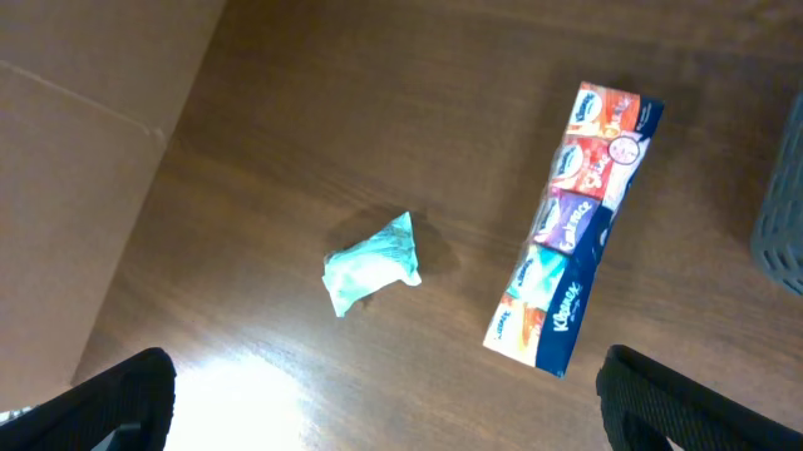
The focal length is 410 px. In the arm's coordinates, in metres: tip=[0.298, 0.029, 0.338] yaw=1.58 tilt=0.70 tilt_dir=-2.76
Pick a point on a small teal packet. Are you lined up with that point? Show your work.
Small teal packet: pixel (378, 262)
Going straight down, the gripper lands at: (494, 321)
Error right in the picture ≈ -0.118 m
Error up in the picture ≈ 0.058 m
Picture right, in the arm's axes = (cos(yaw), sin(yaw)) = (cos(1.58), sin(1.58)) = (-0.009, 1.000)
Picture up, in the arm's axes = (-sin(yaw), cos(yaw)) = (-1.000, -0.009)
Move = error right × picture right + error up × picture up = -0.118 × (-0.009, 1.000) + 0.058 × (-1.000, -0.009) = (-0.057, -0.119) m
Goal = tip + move = (0.298, 0.029) + (-0.057, -0.119) = (0.241, -0.090) m
Length of the move = √((-0.057)² + (-0.119)²) = 0.132 m
Lined up (within 0.02 m)? 0.132 ≥ 0.02, so no
